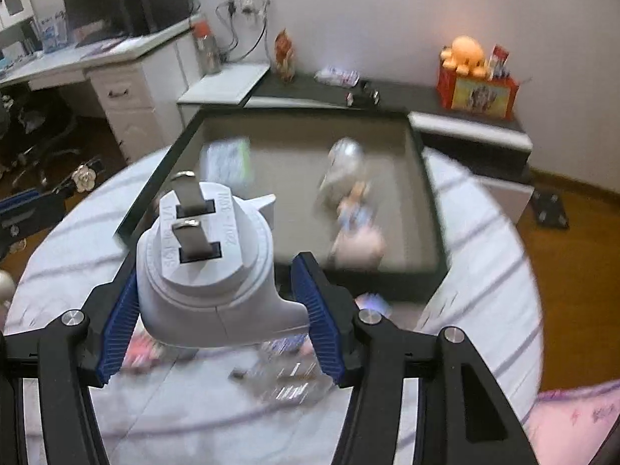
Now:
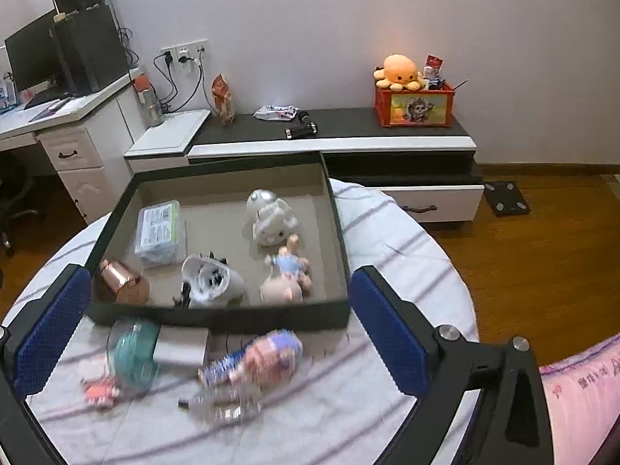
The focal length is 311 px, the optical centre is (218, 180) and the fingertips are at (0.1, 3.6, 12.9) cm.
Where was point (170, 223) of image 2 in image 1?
[240, 162]
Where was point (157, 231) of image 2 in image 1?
[225, 168]
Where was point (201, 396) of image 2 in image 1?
[261, 367]
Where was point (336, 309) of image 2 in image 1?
[421, 280]
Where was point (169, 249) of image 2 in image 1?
[239, 188]
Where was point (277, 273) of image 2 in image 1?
[353, 232]
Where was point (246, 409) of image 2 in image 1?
[311, 388]
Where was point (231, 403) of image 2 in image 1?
[296, 379]
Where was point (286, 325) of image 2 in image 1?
[375, 290]
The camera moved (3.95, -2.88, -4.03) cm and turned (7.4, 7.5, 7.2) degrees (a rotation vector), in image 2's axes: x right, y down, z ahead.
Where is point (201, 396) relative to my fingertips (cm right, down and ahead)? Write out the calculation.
In image 1: (261, 367)
Lens distortion: too large to triangulate
Depth ~ 21.3 cm
Right of the camera ~ -1.4 cm
Down from the camera ~ 17.9 cm
From the fingertips = (right, down, depth) - fingertips = (-1.4, 17.9, 21.3) - (0.1, 3.6, 12.9) = (-1.5, 14.3, 8.4) cm
Between the fingers? no
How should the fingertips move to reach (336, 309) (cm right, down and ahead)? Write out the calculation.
In image 1: (421, 280)
Lens distortion: too large to triangulate
Depth ~ 22.8 cm
Right of the camera ~ 9.8 cm
Down from the camera ~ 10.6 cm
From the fingertips = (right, down, depth) - fingertips = (9.8, 10.6, 22.8) - (0.1, 3.6, 12.9) = (9.7, 7.0, 9.9) cm
Between the fingers? no
